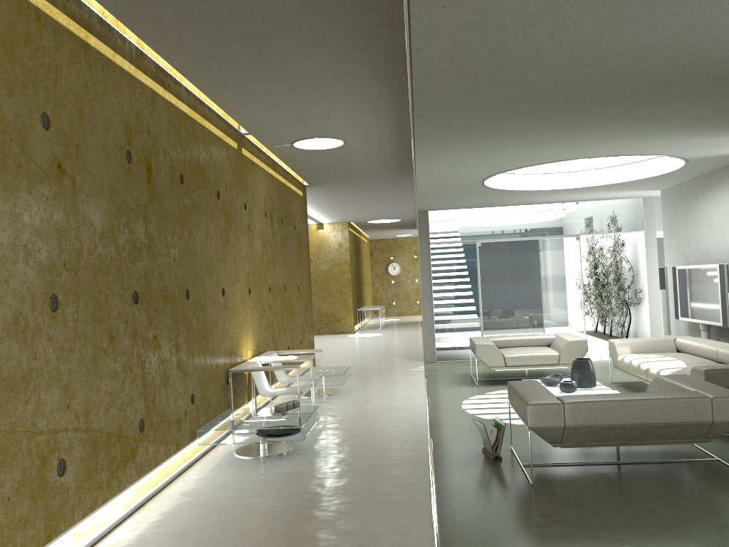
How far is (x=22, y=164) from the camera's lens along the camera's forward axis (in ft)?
10.7

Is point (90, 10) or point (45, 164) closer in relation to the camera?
point (45, 164)

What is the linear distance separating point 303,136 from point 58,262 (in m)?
4.61

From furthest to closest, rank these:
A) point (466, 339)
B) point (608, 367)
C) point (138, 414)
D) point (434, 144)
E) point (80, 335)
1. point (466, 339)
2. point (608, 367)
3. point (434, 144)
4. point (138, 414)
5. point (80, 335)

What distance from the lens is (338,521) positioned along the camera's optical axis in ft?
12.8

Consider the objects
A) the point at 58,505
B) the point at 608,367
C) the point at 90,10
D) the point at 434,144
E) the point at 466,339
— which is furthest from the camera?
the point at 466,339

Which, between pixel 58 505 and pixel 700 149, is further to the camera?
pixel 700 149

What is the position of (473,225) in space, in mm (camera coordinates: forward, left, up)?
(11207, -1940, 853)

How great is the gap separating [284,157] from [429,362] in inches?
180

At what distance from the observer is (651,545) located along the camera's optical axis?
11.0 ft

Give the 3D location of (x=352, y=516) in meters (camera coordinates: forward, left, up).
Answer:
(4.00, 0.08, -1.54)

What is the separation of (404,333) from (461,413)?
1074 centimetres

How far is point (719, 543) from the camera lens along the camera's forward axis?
3.32 metres

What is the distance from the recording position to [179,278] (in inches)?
208

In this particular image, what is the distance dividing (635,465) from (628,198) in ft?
23.9

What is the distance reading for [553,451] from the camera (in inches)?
205

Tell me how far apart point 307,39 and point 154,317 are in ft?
7.78

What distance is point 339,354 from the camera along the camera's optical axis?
1327cm

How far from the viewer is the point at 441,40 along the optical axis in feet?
10.7

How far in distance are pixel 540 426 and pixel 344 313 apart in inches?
565

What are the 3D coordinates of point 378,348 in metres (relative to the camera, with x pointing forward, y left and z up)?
(14.00, -0.31, -1.67)

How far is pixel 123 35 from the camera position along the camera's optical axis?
14.5 ft

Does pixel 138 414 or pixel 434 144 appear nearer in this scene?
pixel 138 414
